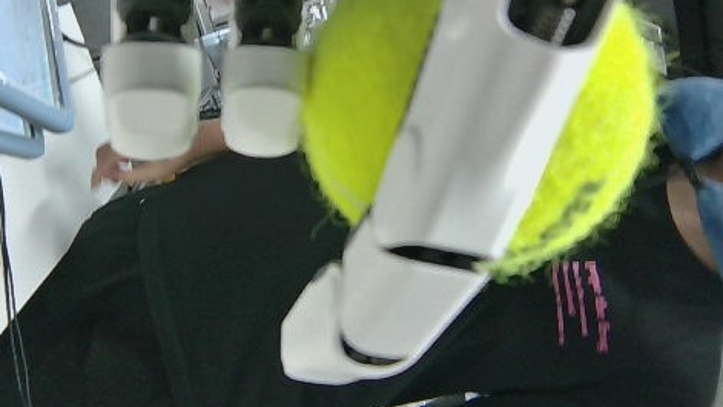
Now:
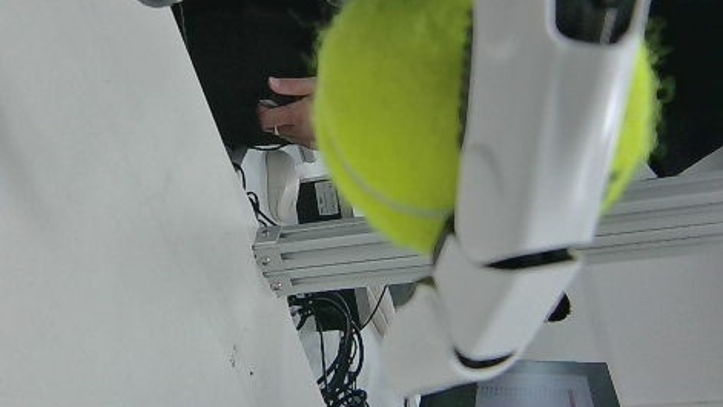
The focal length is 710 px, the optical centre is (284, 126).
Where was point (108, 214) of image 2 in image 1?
out of view
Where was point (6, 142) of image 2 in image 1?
out of view
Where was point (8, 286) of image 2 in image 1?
out of view
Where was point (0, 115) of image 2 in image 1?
out of view
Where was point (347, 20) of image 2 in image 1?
moved
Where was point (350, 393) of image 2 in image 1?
out of view
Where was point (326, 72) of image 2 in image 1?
moved
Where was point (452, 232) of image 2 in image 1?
on the gripper
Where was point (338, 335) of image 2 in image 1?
out of view
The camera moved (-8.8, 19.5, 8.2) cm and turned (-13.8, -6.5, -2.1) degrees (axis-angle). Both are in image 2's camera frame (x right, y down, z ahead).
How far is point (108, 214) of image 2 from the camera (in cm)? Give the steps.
In image 1: out of view, so can't triangulate
Depth ≈ 47.2 cm
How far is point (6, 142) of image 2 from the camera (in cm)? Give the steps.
In image 1: out of view, so can't triangulate
Depth ≈ 39.0 cm
